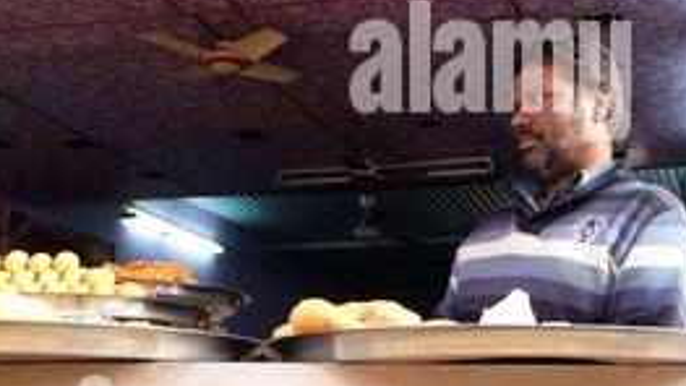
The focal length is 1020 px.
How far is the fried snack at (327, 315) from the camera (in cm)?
118.0
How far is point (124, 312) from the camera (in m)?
1.98
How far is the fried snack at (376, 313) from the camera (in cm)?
120.4
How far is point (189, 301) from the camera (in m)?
2.79
